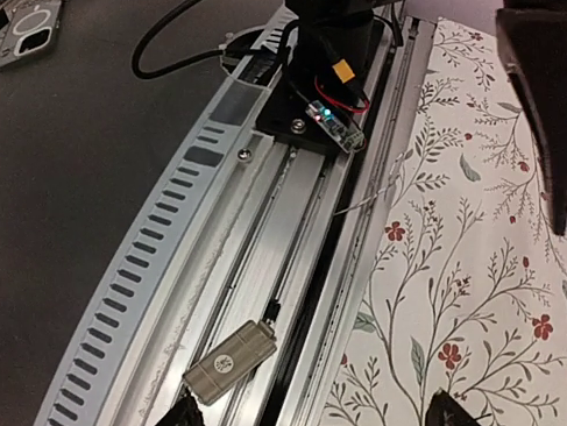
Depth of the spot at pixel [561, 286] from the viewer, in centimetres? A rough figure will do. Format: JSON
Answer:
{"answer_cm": 24}
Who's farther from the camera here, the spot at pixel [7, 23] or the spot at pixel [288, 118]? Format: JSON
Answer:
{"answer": "spot at pixel [7, 23]"}
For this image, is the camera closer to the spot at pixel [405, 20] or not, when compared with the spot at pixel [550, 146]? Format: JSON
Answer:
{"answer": false}
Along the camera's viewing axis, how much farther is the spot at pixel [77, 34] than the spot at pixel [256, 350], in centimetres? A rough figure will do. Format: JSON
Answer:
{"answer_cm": 17}
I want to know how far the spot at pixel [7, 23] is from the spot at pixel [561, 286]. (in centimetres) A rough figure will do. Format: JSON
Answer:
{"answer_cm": 70}
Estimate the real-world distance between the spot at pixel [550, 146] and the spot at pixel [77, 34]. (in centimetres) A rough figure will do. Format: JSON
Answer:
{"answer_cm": 47}
